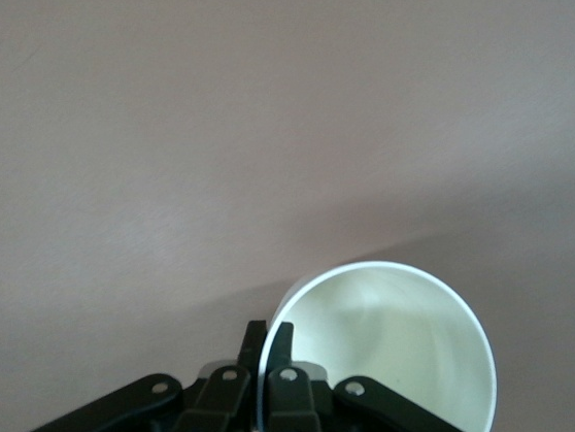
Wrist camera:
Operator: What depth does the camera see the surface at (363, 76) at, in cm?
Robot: 24.2 cm.
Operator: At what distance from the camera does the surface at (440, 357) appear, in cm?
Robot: 17.4 cm.
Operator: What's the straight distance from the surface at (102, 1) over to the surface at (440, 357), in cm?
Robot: 27.9 cm.
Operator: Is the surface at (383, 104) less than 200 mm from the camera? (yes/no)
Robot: No.
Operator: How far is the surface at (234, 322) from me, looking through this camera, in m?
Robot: 0.240 m.
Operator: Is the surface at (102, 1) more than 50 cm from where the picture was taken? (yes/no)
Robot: No.
